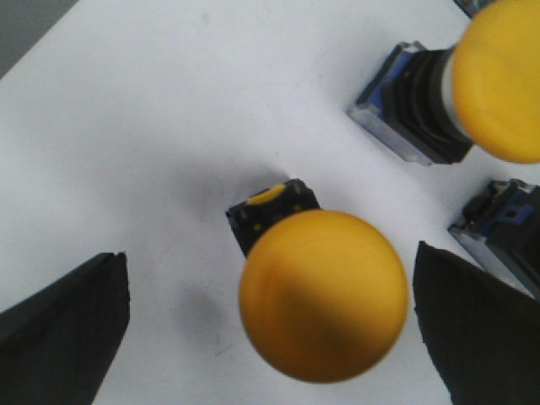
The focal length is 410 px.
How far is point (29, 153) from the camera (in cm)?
15.2
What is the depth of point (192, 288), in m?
0.163
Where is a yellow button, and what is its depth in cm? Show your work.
Location: (323, 284)
Opposite edges: (323, 210), (323, 381)
Apparent size = 381 - 210 = 171 px
Actual size ≈ 3.7 cm
Depth = focal length × actual size / apparent size = 410 × 3.7 / 171 = 8.9 cm
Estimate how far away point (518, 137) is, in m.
0.095
